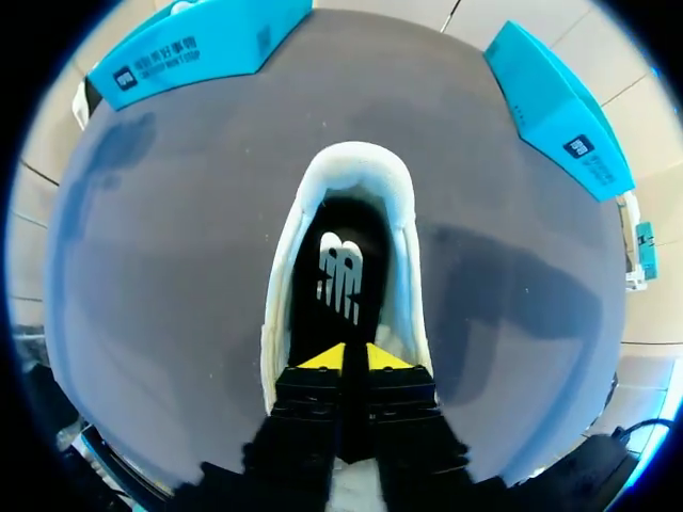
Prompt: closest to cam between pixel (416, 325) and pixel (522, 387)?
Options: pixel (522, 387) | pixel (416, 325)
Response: pixel (416, 325)

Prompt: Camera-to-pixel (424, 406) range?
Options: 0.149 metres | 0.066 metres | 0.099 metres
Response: 0.066 metres

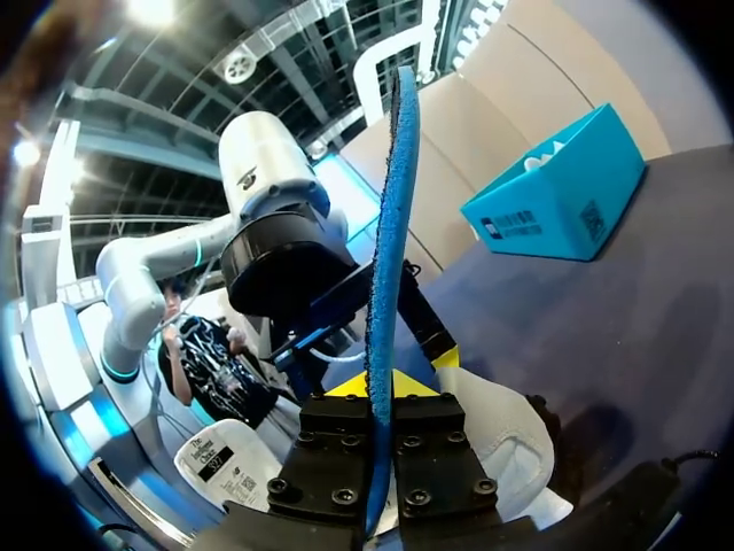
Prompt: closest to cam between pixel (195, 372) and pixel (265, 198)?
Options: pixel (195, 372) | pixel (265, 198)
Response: pixel (265, 198)

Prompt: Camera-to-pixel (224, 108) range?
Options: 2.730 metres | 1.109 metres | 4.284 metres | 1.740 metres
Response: 2.730 metres

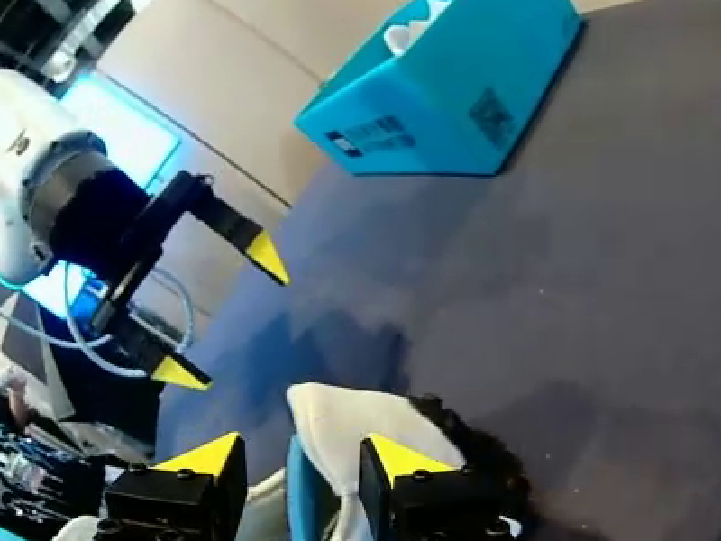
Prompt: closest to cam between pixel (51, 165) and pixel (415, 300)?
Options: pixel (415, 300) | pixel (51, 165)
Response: pixel (51, 165)

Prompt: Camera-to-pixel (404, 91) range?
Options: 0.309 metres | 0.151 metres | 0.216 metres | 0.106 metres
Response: 0.309 metres

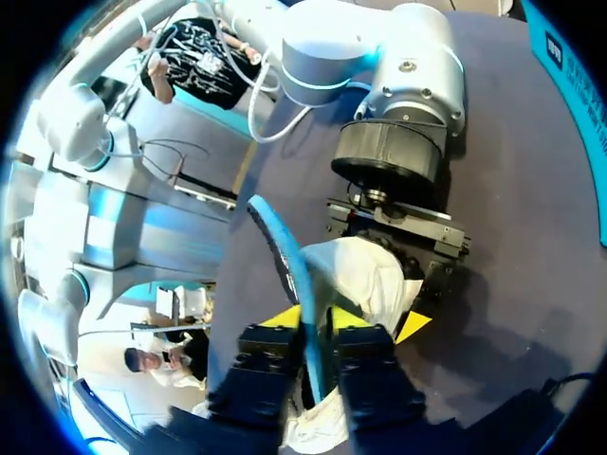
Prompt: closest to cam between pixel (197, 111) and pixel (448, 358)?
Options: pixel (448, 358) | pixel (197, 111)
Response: pixel (448, 358)

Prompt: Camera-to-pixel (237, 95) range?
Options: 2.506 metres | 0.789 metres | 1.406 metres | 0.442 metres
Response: 0.789 metres

